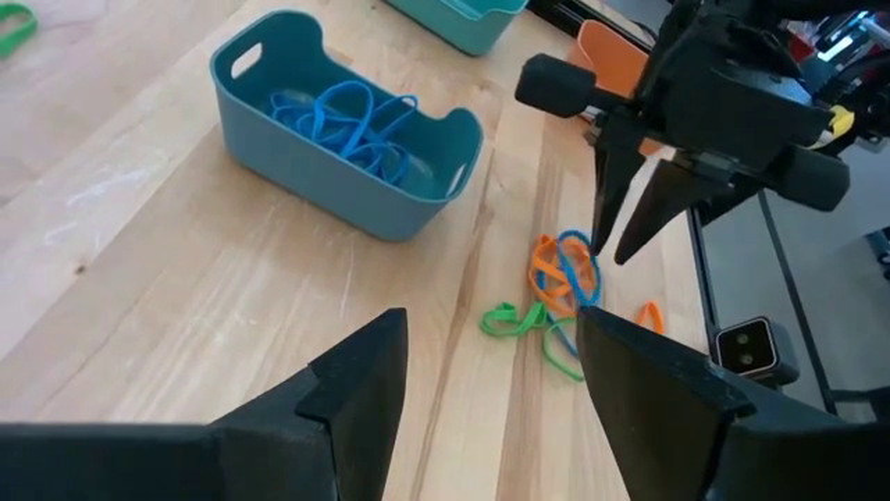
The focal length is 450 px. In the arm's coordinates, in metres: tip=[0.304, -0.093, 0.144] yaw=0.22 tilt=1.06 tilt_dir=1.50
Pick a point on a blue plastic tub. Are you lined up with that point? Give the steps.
Blue plastic tub: at (391, 209)
Going straight down, the gripper lands at: (330, 459)
Error right in the picture ≈ 0.004 m
Error up in the picture ≈ 0.127 m
Picture right, in the arm's axes = (cos(yaw), sin(yaw)) = (cos(0.22), sin(0.22)) = (0.976, 0.218)
Picture up, in the arm's axes = (-sin(yaw), cos(yaw)) = (-0.218, 0.976)
Move = error right * picture right + error up * picture up = 0.004 * (0.976, 0.218) + 0.127 * (-0.218, 0.976) = (-0.024, 0.125) m
Target = tip + move = (0.304, -0.093) + (-0.024, 0.125) = (0.280, 0.032) m
Length of the move = sqrt((-0.024)^2 + 0.125^2) = 0.127 m
Lined up (within 0.02 m)? 0.127 >= 0.02, so no
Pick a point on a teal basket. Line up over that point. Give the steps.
Teal basket: at (470, 21)
Going straight down, the gripper lands at: (330, 459)
Error right in the picture ≈ 0.059 m
Error up in the picture ≈ 0.386 m
Picture right, in the arm's axes = (cos(yaw), sin(yaw)) = (cos(0.22), sin(0.22)) = (0.976, 0.218)
Picture up, in the arm's axes = (-sin(yaw), cos(yaw)) = (-0.218, 0.976)
Move = error right * picture right + error up * picture up = 0.059 * (0.976, 0.218) + 0.386 * (-0.218, 0.976) = (-0.027, 0.390) m
Target = tip + move = (0.304, -0.093) + (-0.027, 0.390) = (0.277, 0.297) m
Length of the move = sqrt((-0.027)^2 + 0.390^2) = 0.391 m
Lined up already (within 0.02 m)? 0.391 >= 0.02, so no
